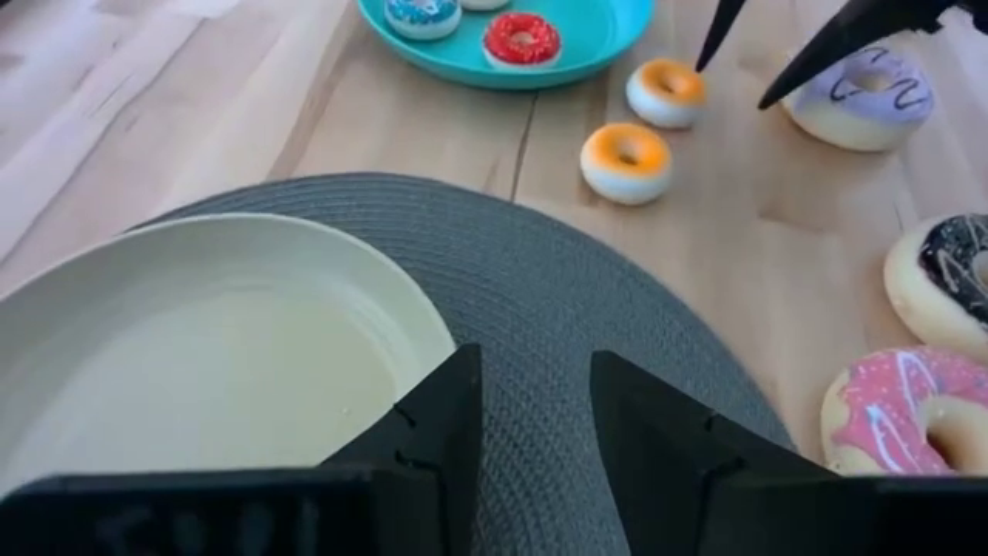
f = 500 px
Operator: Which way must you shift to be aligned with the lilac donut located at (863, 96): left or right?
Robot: right
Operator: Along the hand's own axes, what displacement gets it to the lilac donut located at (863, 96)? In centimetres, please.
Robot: 20.6 cm to the right / 5.9 cm up / 21.9 cm forward
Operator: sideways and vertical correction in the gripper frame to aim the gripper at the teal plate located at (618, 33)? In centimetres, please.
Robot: 7.4 cm to the right / 10.2 cm up
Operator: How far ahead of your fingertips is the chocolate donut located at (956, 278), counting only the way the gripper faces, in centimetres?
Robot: about 11.6 cm
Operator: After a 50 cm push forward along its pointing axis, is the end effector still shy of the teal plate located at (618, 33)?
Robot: nope
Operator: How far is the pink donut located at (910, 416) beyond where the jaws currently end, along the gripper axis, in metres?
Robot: about 0.067 m
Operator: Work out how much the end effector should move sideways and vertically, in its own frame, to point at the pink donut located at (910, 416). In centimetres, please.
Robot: 14.9 cm to the right / 5.9 cm down
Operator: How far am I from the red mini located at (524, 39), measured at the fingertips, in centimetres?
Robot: about 27.5 cm
